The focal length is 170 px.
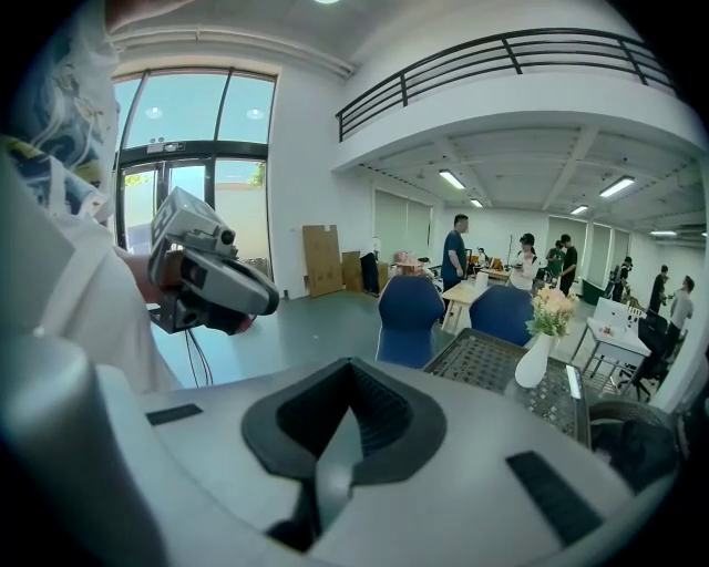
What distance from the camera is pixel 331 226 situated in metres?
3.114

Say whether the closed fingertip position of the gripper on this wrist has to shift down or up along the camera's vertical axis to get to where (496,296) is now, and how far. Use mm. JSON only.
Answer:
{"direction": "down", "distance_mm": 65}

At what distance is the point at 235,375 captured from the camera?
1.216 meters

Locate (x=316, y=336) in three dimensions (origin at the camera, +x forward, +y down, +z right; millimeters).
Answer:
(1929, 688, -440)

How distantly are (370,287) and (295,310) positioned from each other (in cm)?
175.7

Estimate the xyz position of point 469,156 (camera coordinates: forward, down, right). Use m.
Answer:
(2.273, -2.209, 2.098)

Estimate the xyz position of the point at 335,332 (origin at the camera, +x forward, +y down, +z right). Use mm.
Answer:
(2006, 666, -221)

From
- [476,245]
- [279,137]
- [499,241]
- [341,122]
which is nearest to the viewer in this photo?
[279,137]

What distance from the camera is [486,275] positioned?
1723 millimetres

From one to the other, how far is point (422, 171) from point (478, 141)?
5.748 ft

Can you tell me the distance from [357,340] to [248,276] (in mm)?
1868

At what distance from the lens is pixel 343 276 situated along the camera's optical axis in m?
3.726

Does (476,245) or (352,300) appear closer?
(352,300)

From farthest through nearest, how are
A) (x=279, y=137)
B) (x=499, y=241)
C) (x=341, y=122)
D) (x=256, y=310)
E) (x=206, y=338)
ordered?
1. (x=499, y=241)
2. (x=341, y=122)
3. (x=279, y=137)
4. (x=206, y=338)
5. (x=256, y=310)

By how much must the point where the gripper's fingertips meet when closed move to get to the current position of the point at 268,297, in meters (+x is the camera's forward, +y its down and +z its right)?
(0.028, -0.037, -0.065)

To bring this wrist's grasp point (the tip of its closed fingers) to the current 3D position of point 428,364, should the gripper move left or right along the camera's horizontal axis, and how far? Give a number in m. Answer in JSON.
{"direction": "right", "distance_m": 0.290}

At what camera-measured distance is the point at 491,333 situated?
35.69 inches

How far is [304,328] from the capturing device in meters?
2.076

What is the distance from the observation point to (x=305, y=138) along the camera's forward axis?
2.552 m

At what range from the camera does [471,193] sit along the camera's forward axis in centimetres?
436.3

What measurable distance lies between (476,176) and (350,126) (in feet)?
9.972

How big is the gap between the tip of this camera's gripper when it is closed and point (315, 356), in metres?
1.692

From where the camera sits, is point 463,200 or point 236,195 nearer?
point 236,195

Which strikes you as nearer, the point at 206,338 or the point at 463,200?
the point at 206,338

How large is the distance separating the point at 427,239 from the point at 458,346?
6.138 metres

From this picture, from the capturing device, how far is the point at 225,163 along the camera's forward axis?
2.146 metres

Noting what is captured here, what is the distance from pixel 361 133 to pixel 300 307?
3.037 meters
